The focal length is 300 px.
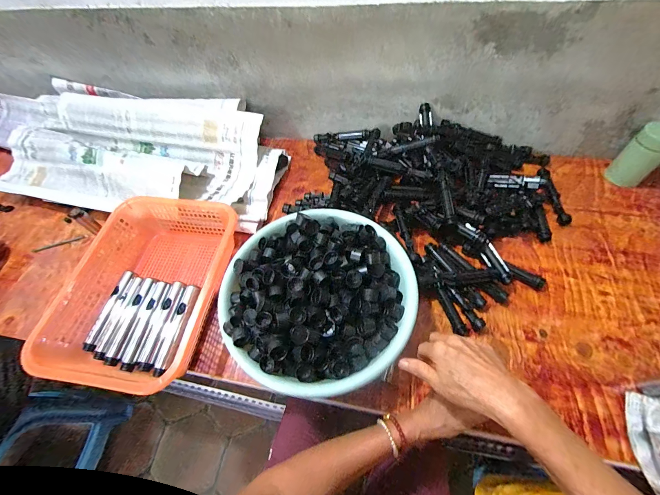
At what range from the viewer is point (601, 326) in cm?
49.4

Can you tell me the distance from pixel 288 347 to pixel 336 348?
69mm

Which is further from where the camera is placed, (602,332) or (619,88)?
(619,88)

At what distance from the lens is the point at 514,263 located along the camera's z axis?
56.5cm

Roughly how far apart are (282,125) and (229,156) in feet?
0.556

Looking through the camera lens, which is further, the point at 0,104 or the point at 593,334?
the point at 0,104

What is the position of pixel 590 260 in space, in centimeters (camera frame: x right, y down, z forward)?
(48.8, 2.4, 55.8)

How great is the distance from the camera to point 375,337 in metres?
0.430

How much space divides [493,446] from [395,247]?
0.802 meters

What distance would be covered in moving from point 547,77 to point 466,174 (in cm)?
22.9

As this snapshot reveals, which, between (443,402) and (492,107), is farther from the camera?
(492,107)

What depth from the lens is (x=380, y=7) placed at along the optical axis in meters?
0.534

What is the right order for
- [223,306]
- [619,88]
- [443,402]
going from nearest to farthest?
[443,402]
[223,306]
[619,88]

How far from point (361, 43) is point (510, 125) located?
1.227 ft

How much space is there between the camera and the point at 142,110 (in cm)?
72.0

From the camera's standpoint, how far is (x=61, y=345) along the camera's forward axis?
48.8 centimetres

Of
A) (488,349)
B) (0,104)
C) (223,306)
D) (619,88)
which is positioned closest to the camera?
(488,349)

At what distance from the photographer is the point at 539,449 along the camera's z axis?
26.2 centimetres

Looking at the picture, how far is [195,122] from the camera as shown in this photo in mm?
700

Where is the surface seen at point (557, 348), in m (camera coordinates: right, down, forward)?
(0.366, 0.163, 0.480)

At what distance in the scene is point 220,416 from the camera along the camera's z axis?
108.6 centimetres

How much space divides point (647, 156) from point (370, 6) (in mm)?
601

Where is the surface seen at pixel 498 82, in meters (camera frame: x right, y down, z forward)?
(0.342, -0.333, 0.604)
